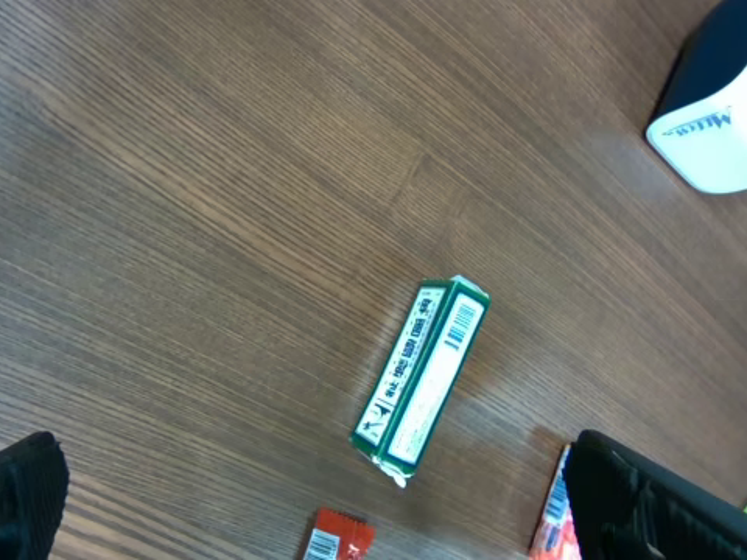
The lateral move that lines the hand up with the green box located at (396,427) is 4 cm right.
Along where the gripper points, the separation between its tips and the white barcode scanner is 25 cm.
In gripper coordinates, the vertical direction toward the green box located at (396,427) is down.
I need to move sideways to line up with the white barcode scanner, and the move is 25 cm right.
